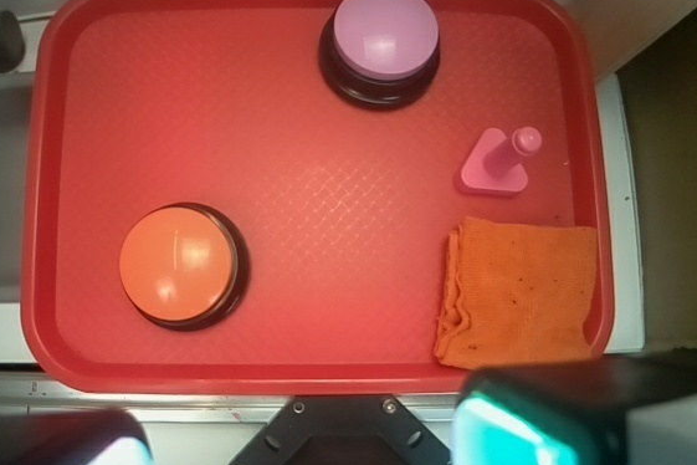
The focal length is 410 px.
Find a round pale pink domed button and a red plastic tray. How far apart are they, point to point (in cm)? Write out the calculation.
Round pale pink domed button: pixel (380, 34), depth ≈ 26.3 cm
Red plastic tray: pixel (293, 353), depth ≈ 28.4 cm
Gap in the image plane ≈ 22.0 cm
Depth gap = 28.4 - 26.3 = 2.1 cm
Straight-line distance = sqrt(gap in the image plane^2 + depth gap^2) = sqrt(22.0^2 + 2.1^2) = 22.1 cm
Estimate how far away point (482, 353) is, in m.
0.279
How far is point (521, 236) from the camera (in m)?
0.282
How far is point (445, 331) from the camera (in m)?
0.282
